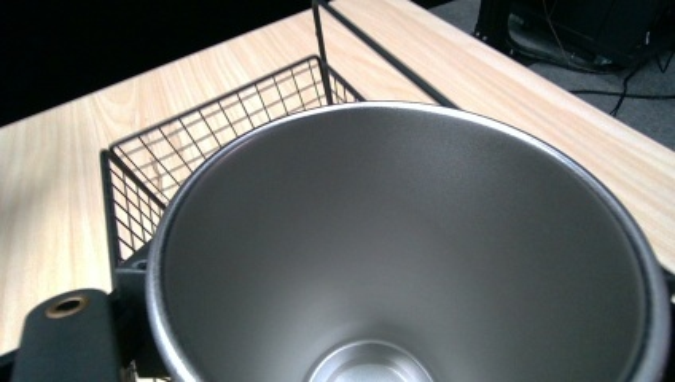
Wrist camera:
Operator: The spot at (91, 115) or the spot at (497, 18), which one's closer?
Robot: the spot at (91, 115)
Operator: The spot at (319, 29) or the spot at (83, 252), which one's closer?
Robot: the spot at (319, 29)
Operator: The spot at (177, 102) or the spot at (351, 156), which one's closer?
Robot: the spot at (351, 156)
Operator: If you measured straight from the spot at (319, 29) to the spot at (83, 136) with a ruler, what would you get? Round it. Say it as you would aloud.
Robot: eleven inches
